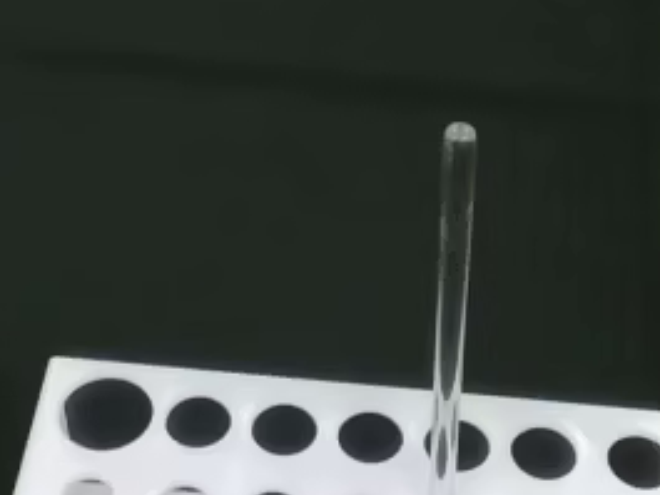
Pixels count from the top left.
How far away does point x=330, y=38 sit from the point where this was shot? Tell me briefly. The range from the camera to point x=330, y=38 is 29.9 inches.
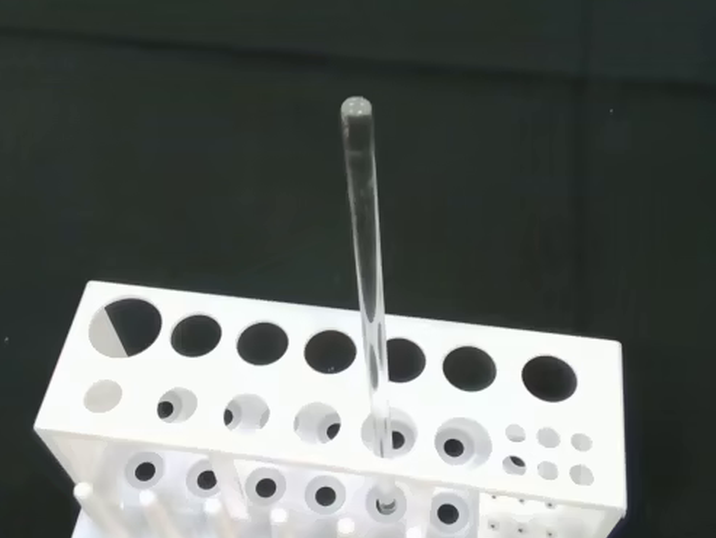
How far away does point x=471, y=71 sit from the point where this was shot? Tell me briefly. The range from the camera to point x=471, y=71 is 22.9 inches.
